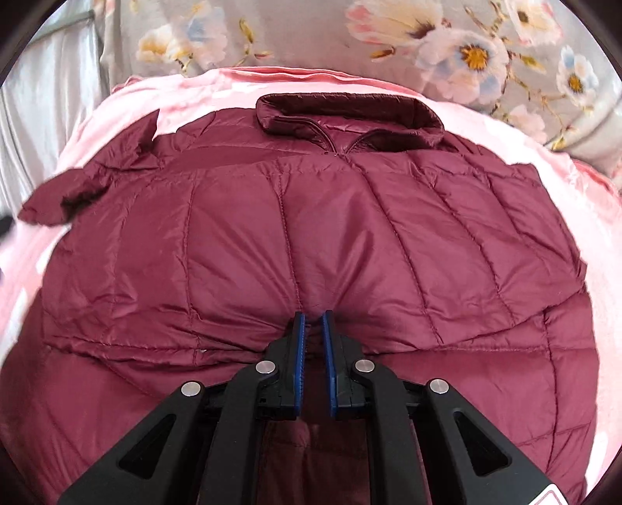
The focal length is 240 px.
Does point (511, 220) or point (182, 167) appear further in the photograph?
point (182, 167)

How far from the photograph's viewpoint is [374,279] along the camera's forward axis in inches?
4.70

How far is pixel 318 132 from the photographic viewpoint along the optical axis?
22.7cm

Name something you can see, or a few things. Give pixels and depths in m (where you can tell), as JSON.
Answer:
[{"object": "maroon quilted puffer jacket", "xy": [311, 241], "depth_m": 0.131}, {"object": "pink blanket", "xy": [575, 233]}]

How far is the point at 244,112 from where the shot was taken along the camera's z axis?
280mm

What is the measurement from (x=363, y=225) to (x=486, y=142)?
36.3 cm

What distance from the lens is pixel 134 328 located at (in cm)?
9.9

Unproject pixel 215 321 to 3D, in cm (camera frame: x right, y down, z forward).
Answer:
(-4.7, 2.9, 10.7)

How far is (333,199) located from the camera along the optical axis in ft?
0.486

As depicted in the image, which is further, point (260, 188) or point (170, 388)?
point (260, 188)

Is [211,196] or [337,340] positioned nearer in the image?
[337,340]

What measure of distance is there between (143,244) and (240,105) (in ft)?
1.159

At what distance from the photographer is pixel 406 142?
210 mm

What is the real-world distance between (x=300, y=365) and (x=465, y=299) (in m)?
0.095

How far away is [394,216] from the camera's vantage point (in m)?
0.142

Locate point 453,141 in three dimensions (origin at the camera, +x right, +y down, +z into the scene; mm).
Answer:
(172, -146, 232)

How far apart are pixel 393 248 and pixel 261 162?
12.3cm

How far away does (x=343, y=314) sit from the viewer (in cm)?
11.3
